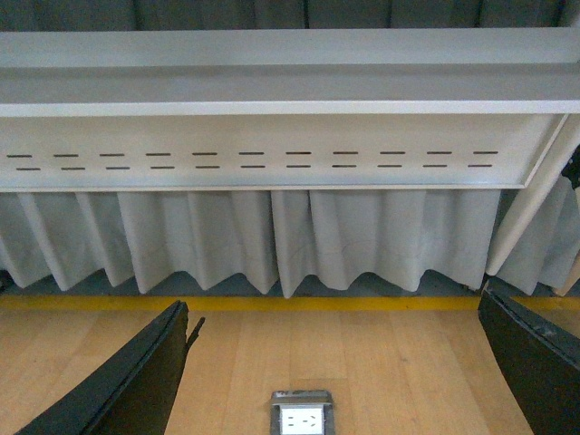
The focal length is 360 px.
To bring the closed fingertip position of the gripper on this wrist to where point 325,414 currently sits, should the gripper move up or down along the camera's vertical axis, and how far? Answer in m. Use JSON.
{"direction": "down", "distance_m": 0.320}

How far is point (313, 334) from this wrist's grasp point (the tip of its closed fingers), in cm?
76.5

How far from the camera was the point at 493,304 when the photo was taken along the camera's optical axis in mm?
93

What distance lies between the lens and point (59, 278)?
0.88 meters

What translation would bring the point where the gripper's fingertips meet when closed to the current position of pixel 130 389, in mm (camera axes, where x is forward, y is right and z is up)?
(-30, -39, -10)

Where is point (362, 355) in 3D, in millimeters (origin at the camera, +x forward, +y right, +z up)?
(782, 156, -291)

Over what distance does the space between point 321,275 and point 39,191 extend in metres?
0.65

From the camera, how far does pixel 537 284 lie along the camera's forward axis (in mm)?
863

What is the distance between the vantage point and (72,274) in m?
0.89

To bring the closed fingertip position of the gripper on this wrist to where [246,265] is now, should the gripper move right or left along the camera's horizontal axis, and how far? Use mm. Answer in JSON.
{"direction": "left", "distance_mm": 119}

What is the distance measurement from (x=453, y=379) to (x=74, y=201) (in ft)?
3.11

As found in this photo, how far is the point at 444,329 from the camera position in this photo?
0.83 m

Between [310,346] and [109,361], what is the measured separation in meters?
0.77

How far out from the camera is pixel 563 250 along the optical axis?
0.85m

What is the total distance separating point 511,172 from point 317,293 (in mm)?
512

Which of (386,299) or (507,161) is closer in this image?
(507,161)

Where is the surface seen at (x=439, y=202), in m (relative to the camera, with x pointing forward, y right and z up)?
(0.819, 0.338, 0.044)

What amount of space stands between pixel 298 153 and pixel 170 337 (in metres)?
0.64

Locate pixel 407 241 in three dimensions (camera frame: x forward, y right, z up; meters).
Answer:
(0.829, 0.268, -0.045)

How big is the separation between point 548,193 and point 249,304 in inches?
28.20

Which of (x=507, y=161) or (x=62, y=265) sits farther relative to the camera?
(x=62, y=265)

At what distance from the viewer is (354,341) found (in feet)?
2.66

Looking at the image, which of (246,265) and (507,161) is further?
(246,265)

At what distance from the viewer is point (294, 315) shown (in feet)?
2.87

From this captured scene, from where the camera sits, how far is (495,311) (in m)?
0.09
